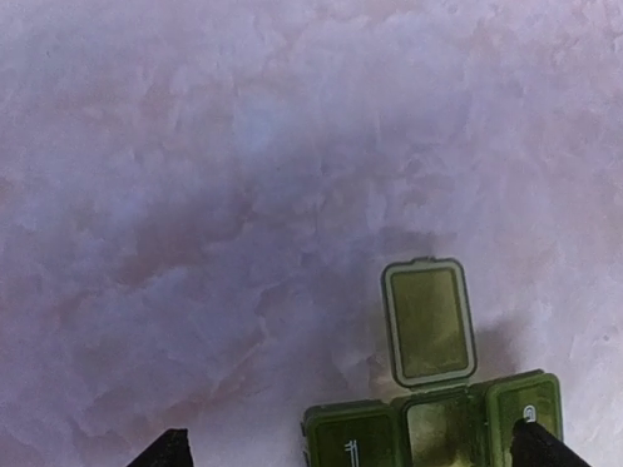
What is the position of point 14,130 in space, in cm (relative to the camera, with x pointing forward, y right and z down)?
(15.2, -12.3, -4.2)

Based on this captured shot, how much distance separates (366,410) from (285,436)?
0.116 ft

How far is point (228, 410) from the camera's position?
0.141 m

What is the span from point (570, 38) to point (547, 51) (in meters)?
0.025

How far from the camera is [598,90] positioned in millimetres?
190

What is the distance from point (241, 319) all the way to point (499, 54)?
0.165 metres

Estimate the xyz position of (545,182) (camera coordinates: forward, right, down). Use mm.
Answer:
(173, 101, -23)

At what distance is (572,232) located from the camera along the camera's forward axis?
17.0 cm

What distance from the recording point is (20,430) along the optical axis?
0.424 ft

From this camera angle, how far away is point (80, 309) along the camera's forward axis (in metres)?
0.142

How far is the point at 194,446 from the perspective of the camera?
0.137 meters

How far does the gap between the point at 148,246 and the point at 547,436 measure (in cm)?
13.4

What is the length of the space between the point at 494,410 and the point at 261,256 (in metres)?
0.094

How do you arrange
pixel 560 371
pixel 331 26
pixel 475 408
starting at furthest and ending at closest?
pixel 331 26
pixel 560 371
pixel 475 408

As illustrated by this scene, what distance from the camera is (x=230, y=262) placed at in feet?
0.497

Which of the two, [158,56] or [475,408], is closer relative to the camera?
[475,408]

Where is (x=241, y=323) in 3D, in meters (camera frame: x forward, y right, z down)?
(0.148, -0.024, 0.031)

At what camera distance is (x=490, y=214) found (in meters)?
0.166

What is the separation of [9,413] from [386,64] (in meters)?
0.205

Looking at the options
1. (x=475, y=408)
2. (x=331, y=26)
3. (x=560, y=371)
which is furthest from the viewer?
(x=331, y=26)

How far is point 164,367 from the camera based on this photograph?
0.465 ft

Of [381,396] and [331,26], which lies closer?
[381,396]
